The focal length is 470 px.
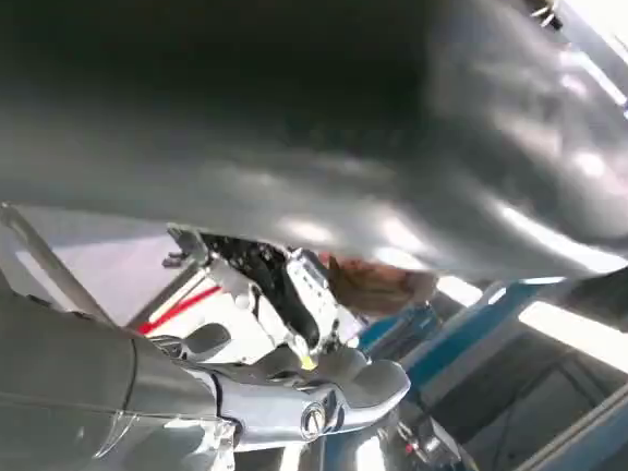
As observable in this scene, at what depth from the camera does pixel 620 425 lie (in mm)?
2268

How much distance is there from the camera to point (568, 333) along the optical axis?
2997 mm

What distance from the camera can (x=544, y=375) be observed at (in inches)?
129.22

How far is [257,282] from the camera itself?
2.061m

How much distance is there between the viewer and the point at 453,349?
3977 mm

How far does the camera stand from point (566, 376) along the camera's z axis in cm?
319.7

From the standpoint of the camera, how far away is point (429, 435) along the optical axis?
2.157 m

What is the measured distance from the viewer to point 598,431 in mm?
2266
